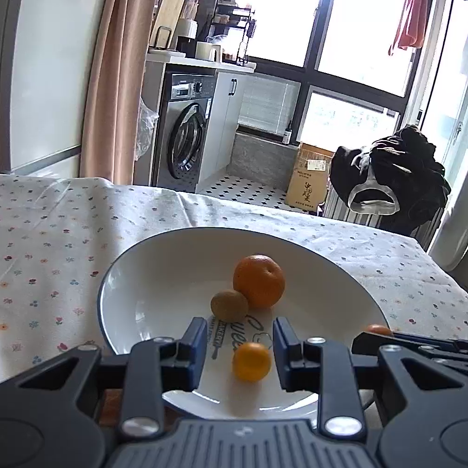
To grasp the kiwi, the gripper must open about 3 cm.
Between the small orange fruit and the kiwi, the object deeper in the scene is the kiwi.
